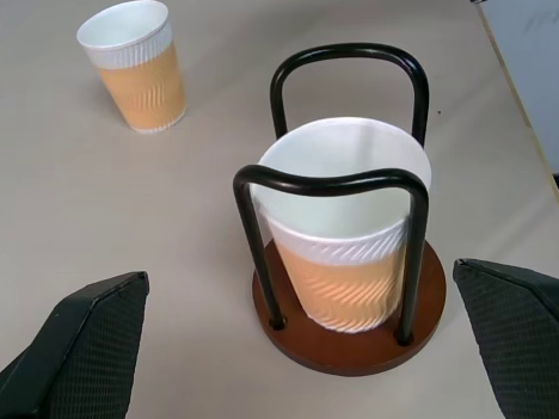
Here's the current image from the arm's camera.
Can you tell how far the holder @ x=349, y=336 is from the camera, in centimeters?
24.1 cm
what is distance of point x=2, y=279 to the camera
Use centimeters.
30.0 cm
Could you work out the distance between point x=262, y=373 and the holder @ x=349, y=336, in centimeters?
4.9 cm
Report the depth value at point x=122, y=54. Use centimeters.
33.0 cm
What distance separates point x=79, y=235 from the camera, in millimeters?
315 mm
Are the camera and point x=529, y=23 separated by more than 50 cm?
yes
